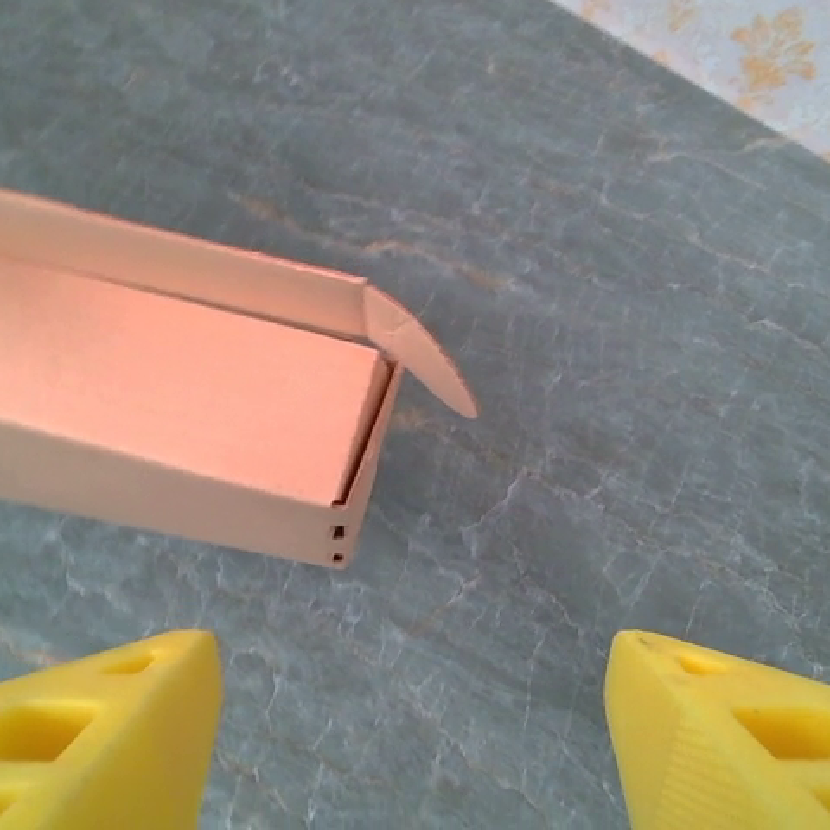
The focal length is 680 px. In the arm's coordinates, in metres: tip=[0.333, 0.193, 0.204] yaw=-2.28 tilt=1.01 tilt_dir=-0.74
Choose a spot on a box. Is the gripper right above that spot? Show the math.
Box: at (64, 358)
Spot straight below the gripper: (390, 765)
Offset right in the image ~ -0.076 m
Offset up in the image ~ 0.070 m
Image right, in the arm's axes = (cos(yaw), sin(yaw)) = (cos(-2.28), sin(-2.28)) = (-0.651, -0.759)
Image up, in the arm's axes = (-sin(yaw), cos(yaw)) = (0.759, -0.651)
Move = offset right * image right + offset up * image up = -0.076 * (-0.651, -0.759) + 0.070 * (0.759, -0.651) = (0.103, 0.012) m
Target = tip + move = (0.333, 0.193) + (0.103, 0.012) = (0.436, 0.205) m
Length of the move = sqrt(0.103**2 + 0.012**2) = 0.104 m
Lined up (within 0.02 m)? 0.104 >= 0.02, so no
